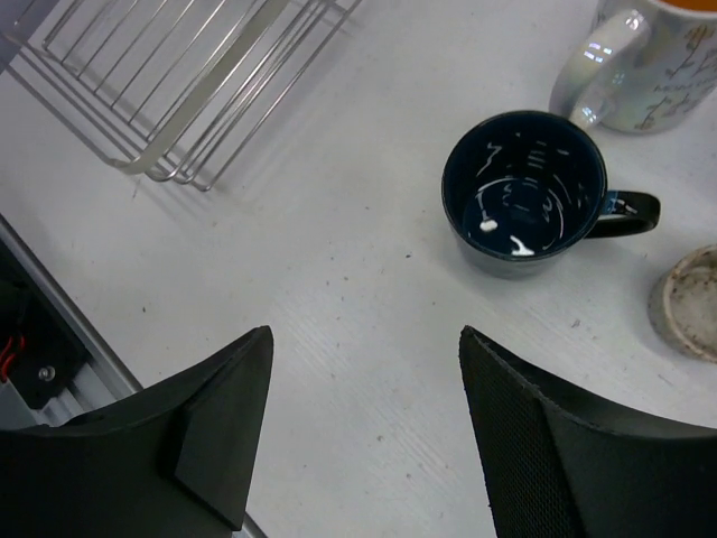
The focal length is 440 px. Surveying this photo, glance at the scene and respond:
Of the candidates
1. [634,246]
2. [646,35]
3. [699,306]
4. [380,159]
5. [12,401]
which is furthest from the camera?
[12,401]

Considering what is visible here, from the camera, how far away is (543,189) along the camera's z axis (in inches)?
12.14

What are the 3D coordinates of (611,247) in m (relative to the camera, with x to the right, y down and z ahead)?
(0.171, -0.020, 0.306)

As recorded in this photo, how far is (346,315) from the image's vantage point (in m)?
0.34

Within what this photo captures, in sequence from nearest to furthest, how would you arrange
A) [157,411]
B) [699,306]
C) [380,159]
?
[157,411]
[699,306]
[380,159]

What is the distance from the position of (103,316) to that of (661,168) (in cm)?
47.4

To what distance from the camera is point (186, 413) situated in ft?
0.26

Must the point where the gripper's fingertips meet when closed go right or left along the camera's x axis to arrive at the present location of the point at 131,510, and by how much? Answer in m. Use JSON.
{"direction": "left", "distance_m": 0.033}

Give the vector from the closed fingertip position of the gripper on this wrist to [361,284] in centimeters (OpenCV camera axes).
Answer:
(-0.3, -1.1, 19.7)

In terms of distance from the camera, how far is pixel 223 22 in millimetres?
429

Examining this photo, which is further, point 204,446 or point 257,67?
point 257,67

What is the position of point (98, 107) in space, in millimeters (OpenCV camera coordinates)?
(-279, -175, 452)

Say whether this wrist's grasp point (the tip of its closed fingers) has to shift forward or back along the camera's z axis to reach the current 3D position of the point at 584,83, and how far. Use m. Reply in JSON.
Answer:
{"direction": "forward", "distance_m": 0.088}

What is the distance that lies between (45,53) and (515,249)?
543mm

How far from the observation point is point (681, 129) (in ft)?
1.01

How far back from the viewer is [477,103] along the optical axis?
0.35m

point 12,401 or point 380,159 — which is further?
point 12,401

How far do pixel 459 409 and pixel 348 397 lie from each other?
8.2 centimetres

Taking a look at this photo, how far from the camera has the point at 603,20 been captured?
0.25 m

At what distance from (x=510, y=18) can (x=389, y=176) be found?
0.16 metres

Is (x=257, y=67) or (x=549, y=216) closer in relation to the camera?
(x=549, y=216)

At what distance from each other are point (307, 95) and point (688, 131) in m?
0.30

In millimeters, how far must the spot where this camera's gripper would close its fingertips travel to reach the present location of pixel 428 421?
192

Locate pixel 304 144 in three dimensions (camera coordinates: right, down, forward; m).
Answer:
(-0.055, -0.115, 0.383)

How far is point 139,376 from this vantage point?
382mm

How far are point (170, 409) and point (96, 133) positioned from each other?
0.47m

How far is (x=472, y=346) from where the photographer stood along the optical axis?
5.21 inches
